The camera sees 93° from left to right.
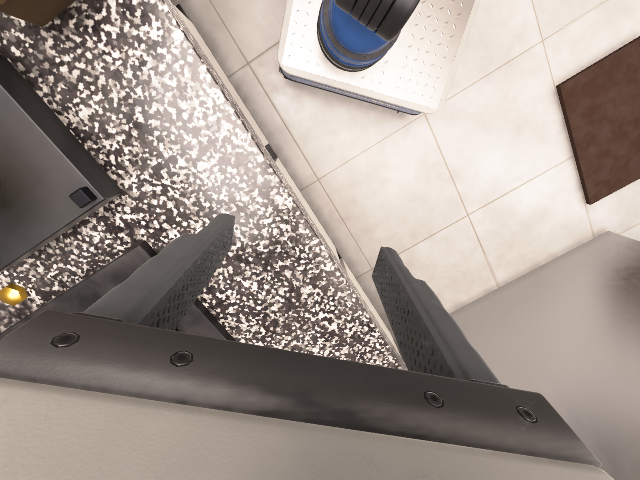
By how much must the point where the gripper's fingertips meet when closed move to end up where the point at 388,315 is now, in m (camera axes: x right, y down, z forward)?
(0.047, 0.037, -0.040)

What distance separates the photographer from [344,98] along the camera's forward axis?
3.888ft

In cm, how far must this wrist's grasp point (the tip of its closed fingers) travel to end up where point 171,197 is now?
22.8

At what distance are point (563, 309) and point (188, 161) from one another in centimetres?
153.9

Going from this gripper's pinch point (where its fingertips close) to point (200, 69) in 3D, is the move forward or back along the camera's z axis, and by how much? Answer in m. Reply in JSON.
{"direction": "forward", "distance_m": 0.105}

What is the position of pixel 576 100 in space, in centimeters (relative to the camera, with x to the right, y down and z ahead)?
(102.9, -56.0, 122.4)

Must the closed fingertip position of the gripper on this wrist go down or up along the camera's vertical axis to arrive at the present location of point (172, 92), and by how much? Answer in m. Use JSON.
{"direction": "up", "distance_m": 0.159}

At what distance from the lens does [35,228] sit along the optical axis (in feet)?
1.051

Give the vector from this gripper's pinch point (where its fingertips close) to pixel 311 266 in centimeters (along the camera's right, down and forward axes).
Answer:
(-0.2, 3.0, 19.4)

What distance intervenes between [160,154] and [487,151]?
134.0 centimetres

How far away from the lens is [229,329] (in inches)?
16.81

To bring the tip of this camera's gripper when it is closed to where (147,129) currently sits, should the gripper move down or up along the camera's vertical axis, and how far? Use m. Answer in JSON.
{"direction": "up", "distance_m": 0.124}

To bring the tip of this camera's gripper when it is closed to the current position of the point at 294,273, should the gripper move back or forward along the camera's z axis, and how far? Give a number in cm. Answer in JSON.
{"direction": "forward", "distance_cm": 19.5}

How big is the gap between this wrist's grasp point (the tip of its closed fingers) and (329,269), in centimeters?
20.1

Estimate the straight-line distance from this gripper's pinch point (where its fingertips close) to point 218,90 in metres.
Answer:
0.220

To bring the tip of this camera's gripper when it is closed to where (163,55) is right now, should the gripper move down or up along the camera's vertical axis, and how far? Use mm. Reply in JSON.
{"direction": "up", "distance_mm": 190}

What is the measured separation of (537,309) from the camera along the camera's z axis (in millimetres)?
1338

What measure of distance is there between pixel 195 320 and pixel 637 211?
6.544 ft

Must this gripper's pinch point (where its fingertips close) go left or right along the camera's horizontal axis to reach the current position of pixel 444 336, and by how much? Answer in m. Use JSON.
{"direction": "right", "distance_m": 0.058}

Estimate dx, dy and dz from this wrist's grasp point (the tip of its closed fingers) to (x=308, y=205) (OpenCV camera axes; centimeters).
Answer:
(-3.7, -14.4, 102.1)
